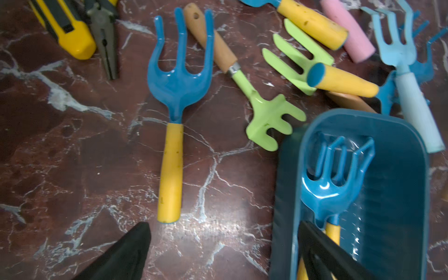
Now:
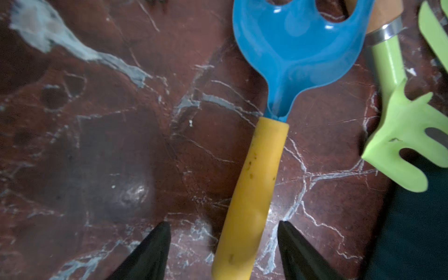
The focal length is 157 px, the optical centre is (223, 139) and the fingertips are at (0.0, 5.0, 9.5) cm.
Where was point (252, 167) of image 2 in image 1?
[166, 148]
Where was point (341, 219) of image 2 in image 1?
[247, 180]
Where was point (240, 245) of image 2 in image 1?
[165, 191]
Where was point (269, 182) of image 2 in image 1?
[174, 154]
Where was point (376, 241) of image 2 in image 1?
[274, 192]
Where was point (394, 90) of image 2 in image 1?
[251, 98]
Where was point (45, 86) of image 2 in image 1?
[63, 126]
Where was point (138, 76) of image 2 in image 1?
[108, 114]
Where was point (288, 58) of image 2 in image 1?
[177, 93]
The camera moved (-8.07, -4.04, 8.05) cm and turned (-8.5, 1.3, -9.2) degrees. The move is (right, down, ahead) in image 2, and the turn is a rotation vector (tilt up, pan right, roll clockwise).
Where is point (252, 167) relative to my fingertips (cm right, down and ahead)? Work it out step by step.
Same point in image 1: (166, 148)
Lens distortion: small
With the camera's turn undone = (166, 148) rotated by (8.5, -1.3, 9.2) degrees = (163, 115)
Shift in x = 163 − 252 = -89 px
Pixels from centre = 163 − 223 = -60 px
Depth = (focal length × move right − pixels from centre × move ahead) / shift = (157 × (-8.07) − (-60) × 8.05) / (-89) = (-1266.99 − (-483)) / (-89) = -783.99 / (-89) = 8.8 cm
Right of the camera = (x − centre x) × depth / focal length = (252 − 223) × 8.8 / 157 = 1.6 cm
Down from the camera = (y − centre y) × depth / focal length = (167 − 139) × 8.8 / 157 = 1.6 cm
Offset = (right, down, depth) − fingertips = (1.6, 1.6, 8.8) − (0.0, 5.0, 9.5) = (1.6, -3.4, -0.7) cm
Between the fingers? no
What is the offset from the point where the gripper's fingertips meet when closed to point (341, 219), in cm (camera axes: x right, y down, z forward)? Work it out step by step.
Same point in image 1: (247, 180)
Lens distortion: small
With the camera's turn undone = (247, 180) rotated by (8.5, -1.3, 9.2) degrees = (238, 159)
Shift in x = 238 − 341 = -103 px
Pixels from centre = 238 − 223 = 15 px
Depth = (focal length × move right − pixels from centre × move ahead) / shift = (157 × (-8.07) − 15 × 8.05) / (-103) = (-1266.99 − 120.75) / (-103) = -1387.74 / (-103) = 13.5 cm
Right of the camera ≈ 10.2 cm
Down from the camera ≈ 6.5 cm
Offset = (right, down, depth) − fingertips = (10.2, 6.5, 13.5) − (0.0, 5.0, 9.5) = (10.2, 1.5, 4.0) cm
Between the fingers? no
